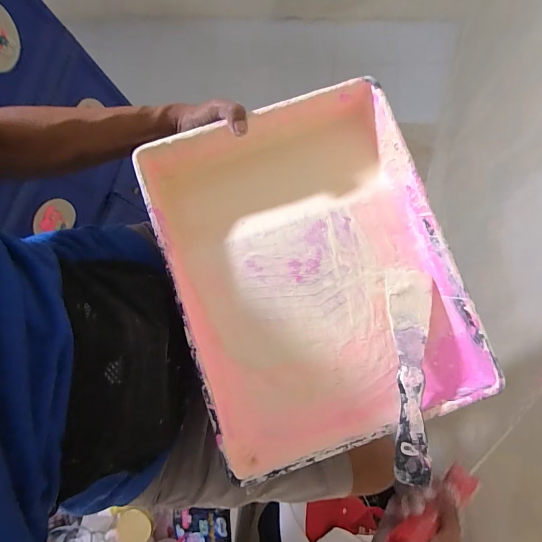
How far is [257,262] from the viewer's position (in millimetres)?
407

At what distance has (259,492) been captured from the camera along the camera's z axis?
42.8 centimetres

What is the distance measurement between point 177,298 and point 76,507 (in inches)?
10.72

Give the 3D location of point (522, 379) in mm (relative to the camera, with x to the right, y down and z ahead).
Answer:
(584, 252, 842)

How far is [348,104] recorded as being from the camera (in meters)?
0.422

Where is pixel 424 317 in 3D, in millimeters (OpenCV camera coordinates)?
(158, 48, 375)

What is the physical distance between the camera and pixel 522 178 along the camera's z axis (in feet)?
3.716

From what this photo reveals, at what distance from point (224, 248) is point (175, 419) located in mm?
196

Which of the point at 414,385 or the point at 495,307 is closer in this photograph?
the point at 414,385

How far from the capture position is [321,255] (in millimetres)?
408

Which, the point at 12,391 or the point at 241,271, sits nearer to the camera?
the point at 12,391

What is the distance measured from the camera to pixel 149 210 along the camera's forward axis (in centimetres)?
37.2

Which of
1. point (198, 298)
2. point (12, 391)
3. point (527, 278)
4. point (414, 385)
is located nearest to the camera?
point (12, 391)

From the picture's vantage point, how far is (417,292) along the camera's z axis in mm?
388

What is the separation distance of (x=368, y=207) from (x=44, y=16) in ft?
3.556

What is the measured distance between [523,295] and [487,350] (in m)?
0.812

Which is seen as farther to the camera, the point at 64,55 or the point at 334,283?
the point at 64,55

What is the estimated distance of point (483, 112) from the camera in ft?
5.282

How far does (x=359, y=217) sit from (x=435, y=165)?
6.302 ft

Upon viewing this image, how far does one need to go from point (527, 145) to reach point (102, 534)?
1.697 m

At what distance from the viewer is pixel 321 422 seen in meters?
0.362

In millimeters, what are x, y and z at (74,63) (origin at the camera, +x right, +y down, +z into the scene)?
(-596, -630, 1102)

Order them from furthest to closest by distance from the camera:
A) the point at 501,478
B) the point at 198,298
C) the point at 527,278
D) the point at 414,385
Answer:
the point at 527,278 → the point at 501,478 → the point at 198,298 → the point at 414,385
